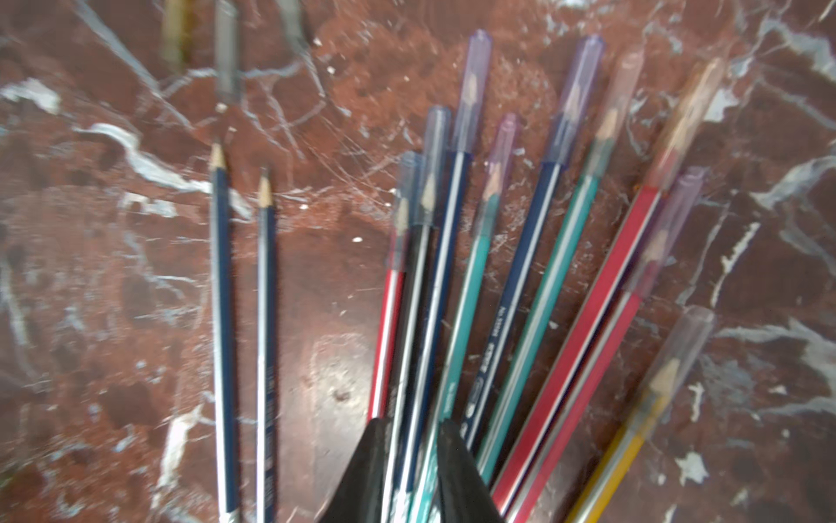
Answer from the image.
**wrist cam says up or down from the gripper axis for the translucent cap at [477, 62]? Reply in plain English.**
Aiming the end effector at the translucent cap at [477, 62] requires, in the camera image, a move up.

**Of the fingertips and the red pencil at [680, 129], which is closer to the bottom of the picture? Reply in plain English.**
The fingertips are closer to the bottom edge than the red pencil at [680, 129].

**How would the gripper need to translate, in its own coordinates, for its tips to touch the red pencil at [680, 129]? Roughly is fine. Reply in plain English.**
Getting the fingertips onto the red pencil at [680, 129] requires moving 4 inches right, 3 inches up and 2 inches forward.

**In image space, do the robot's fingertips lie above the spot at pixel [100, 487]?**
Yes.

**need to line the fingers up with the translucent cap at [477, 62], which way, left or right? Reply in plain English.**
To center on the translucent cap at [477, 62], the arm must translate right.

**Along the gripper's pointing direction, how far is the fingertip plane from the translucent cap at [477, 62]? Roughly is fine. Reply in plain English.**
The approach depth from the fingertips to the translucent cap at [477, 62] is about 3 inches.

